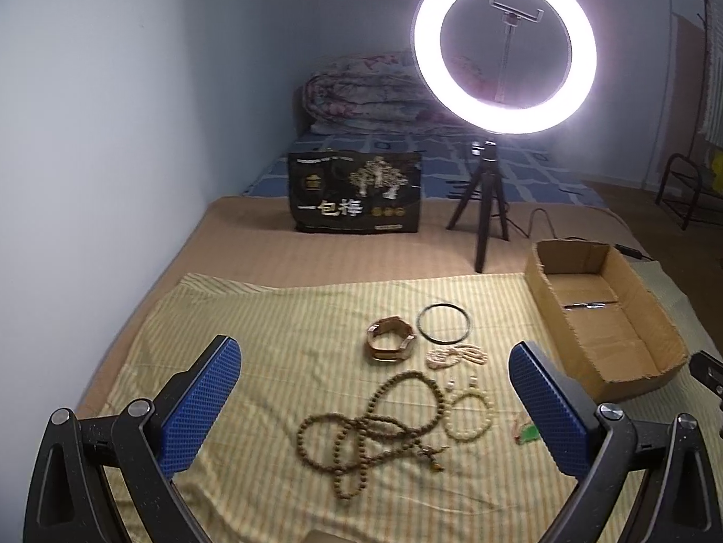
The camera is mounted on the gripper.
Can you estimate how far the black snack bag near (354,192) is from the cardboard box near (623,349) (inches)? It comes to 19.5 inches.
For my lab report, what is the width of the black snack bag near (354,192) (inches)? Looks like 5.7 inches.
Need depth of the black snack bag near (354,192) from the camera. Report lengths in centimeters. 55.4 centimeters, roughly.
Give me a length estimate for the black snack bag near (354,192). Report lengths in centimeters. Probably 23.1 centimeters.
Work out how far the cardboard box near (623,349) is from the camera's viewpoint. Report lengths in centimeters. It's about 32.6 centimeters away.
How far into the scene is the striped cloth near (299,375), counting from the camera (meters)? About 0.340 meters from the camera.
